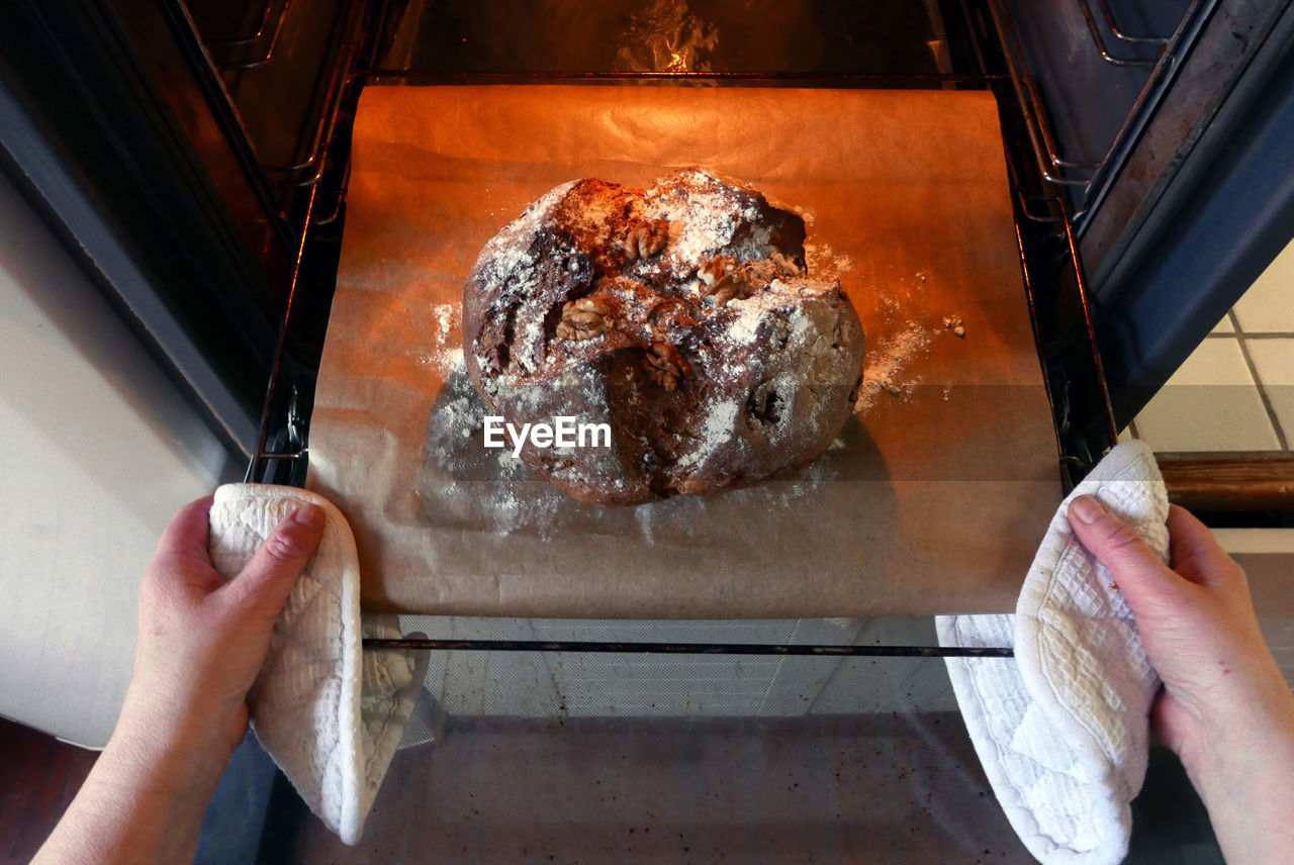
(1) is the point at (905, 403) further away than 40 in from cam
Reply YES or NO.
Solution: NO.
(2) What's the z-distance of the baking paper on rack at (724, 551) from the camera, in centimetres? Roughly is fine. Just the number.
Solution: 45
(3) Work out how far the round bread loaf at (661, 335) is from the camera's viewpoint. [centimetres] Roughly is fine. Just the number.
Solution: 41
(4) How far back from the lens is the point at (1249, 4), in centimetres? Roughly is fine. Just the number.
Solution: 38
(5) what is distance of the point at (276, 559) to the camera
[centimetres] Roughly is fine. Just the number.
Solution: 41
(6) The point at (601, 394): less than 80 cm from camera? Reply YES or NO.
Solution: YES.
